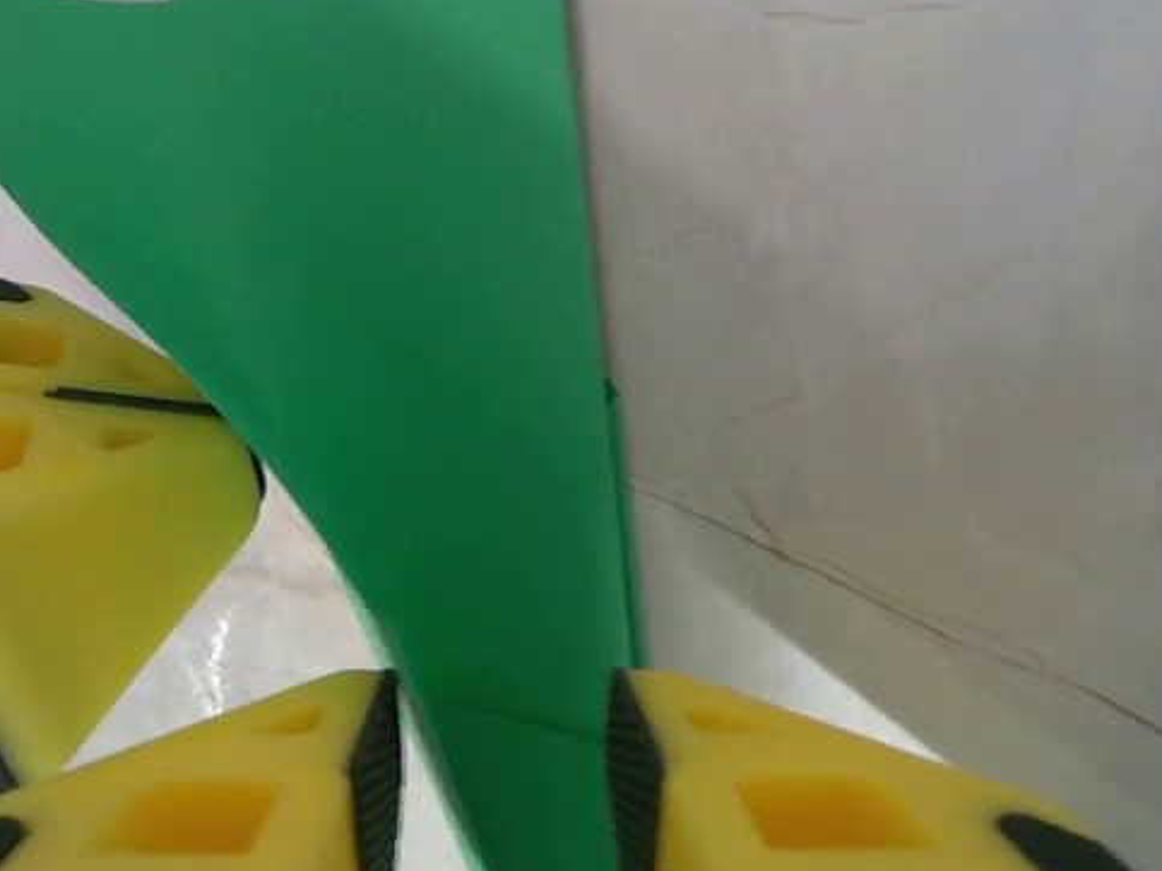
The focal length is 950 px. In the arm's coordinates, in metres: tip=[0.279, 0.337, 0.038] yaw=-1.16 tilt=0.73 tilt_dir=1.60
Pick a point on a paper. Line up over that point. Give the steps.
Paper: at (316, 176)
Where the gripper would land: (637, 625)
Error right in the picture ≈ -0.043 m
Error up in the picture ≈ 0.051 m
Picture right, in the arm's axes = (cos(yaw), sin(yaw)) = (cos(-1.16), sin(-1.16)) = (0.399, -0.917)
Picture up, in the arm's axes = (-sin(yaw), cos(yaw)) = (0.917, 0.399)
Move = error right × picture right + error up × picture up = -0.043 × (0.399, -0.917) + 0.051 × (0.917, 0.399) = (0.030, 0.060) m
Goal = tip + move = (0.279, 0.337) + (0.030, 0.060) = (0.309, 0.397) m
Length of the move = √(0.030² + 0.060²) = 0.067 m
Already lined up (within 0.02 m)? 0.067 ≥ 0.02, so no
